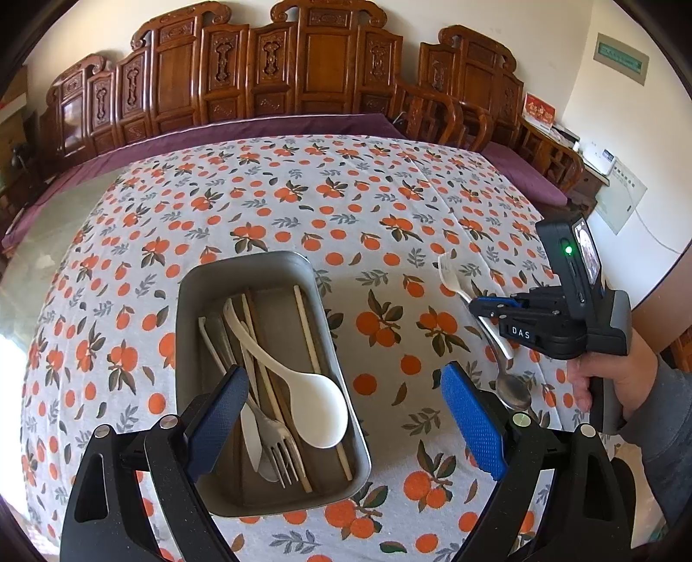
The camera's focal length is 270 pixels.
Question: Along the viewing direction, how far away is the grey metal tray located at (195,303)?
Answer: Close to 0.228 m.

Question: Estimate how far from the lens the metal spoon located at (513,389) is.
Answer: 0.226 m or so.

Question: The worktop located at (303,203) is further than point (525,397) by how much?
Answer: Around 0.163 m, I think.

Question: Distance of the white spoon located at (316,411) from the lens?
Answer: About 0.195 m from the camera.

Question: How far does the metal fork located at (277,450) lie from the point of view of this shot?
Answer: I'd say 0.183 m.

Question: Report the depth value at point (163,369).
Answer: It's 0.209 m away.

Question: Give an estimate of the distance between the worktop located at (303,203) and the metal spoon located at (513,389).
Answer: Straight line: 0.368 m.

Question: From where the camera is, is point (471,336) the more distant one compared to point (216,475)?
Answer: yes

